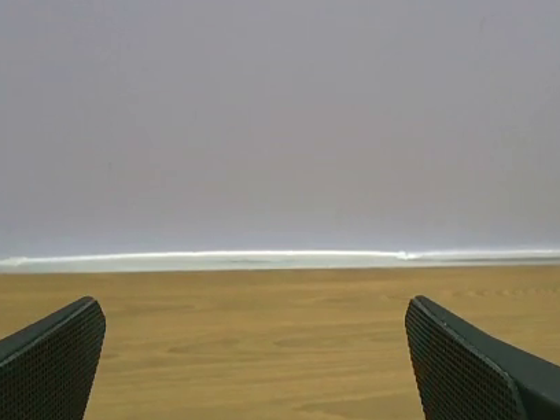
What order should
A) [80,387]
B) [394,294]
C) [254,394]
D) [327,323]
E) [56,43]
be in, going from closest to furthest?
[80,387] → [254,394] → [56,43] → [327,323] → [394,294]

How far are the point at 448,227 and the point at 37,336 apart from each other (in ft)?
2.44

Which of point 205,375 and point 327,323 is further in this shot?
point 327,323

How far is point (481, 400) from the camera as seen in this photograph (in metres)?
0.10

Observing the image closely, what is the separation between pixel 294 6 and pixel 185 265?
352mm

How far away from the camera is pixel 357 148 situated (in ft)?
2.30

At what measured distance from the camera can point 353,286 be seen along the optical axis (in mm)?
708

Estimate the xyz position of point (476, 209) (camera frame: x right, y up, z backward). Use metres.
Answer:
(0.286, 0.000, -0.783)

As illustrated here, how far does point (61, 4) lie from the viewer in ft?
1.86

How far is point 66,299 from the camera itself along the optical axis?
0.64m

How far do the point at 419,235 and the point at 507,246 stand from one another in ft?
0.49

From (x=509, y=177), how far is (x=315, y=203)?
0.917 ft

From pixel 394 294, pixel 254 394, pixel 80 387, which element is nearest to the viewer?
pixel 80 387

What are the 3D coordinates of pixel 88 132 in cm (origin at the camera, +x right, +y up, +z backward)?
(-22.7, 9.1, -63.9)

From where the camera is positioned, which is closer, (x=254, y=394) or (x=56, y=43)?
(x=254, y=394)

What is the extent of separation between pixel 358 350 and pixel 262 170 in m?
0.26

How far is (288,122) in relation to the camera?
0.67m

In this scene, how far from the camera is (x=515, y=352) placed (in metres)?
0.10

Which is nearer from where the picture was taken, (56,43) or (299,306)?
(56,43)

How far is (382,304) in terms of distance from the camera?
0.68 meters

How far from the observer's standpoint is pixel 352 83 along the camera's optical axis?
65.4 centimetres

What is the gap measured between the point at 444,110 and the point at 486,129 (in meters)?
0.07

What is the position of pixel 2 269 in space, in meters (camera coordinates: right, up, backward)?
(-0.363, -0.078, -0.690)
